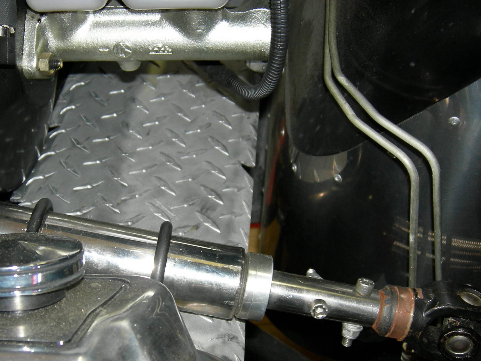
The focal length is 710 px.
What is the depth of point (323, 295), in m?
0.408
